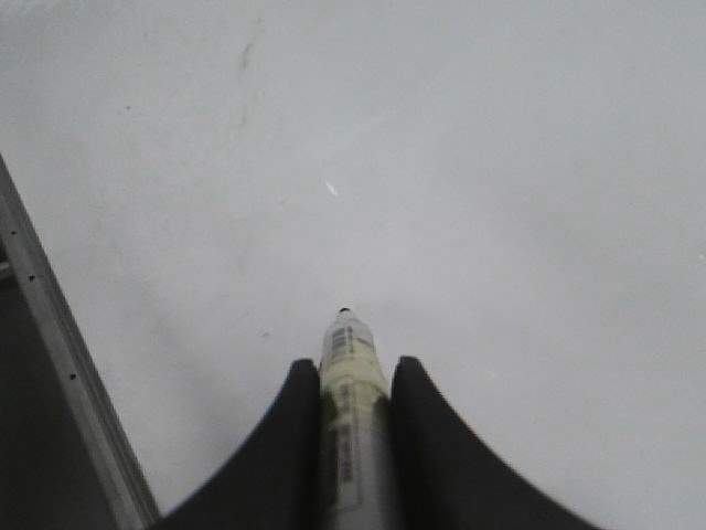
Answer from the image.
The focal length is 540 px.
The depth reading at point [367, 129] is twenty-one centimetres.
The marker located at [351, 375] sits ten centimetres from the camera.
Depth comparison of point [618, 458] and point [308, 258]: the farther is point [308, 258].
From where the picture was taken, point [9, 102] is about thirty-three centimetres away.
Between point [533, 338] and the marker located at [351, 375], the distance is eight centimetres.
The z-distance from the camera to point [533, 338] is seventeen centimetres.
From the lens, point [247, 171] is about twenty-four centimetres away.
